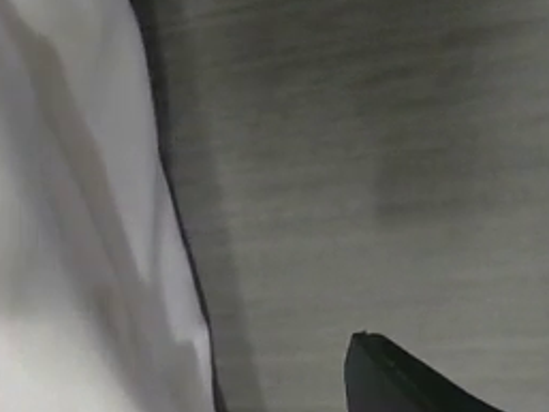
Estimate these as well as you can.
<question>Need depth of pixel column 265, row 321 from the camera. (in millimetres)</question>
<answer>Depth: 189 mm.</answer>
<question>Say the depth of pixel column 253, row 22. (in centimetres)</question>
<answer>It's about 15.5 cm away.</answer>
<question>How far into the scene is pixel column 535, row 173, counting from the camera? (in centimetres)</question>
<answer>Estimated at 15.9 cm.</answer>
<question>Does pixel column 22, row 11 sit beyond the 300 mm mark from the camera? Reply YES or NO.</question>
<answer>NO</answer>
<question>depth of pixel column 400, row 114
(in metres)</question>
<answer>Estimated at 0.158 m.</answer>
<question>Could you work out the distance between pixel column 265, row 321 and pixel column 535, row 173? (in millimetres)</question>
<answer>I'd say 66 mm.</answer>
